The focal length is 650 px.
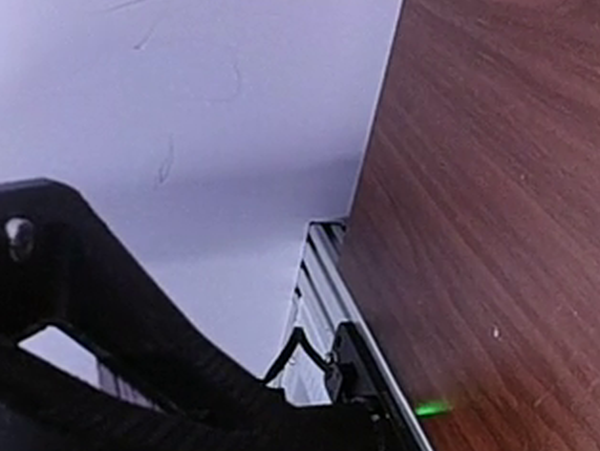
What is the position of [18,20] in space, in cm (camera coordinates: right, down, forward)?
(-20.9, -15.2, 43.4)

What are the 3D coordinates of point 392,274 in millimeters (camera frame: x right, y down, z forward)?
(64, 33, 443)

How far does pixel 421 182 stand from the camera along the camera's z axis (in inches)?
15.96

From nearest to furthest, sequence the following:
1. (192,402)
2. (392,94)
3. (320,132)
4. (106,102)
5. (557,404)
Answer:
1. (192,402)
2. (557,404)
3. (392,94)
4. (106,102)
5. (320,132)

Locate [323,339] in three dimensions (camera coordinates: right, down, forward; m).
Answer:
(0.021, 0.100, 0.565)

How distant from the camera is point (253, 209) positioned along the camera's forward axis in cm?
57.5

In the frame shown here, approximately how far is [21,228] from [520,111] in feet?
0.880

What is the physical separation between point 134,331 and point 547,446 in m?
0.247

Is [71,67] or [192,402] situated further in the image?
[71,67]

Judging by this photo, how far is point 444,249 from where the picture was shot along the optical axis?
37.9 centimetres

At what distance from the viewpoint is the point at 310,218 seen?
1.947ft

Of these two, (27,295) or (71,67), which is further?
(71,67)

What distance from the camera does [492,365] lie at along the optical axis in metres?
0.327

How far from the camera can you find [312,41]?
0.492 meters

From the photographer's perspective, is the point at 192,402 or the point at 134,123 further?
the point at 134,123

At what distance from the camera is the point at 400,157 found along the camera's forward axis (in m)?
0.434

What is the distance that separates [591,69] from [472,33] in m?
0.103

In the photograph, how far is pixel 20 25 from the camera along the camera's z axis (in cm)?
43.7

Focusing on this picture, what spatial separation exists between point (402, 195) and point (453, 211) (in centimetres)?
6.5

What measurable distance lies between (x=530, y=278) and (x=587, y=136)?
0.076 meters

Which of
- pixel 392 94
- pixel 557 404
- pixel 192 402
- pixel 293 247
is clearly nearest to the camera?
pixel 192 402

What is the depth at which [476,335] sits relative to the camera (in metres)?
0.344
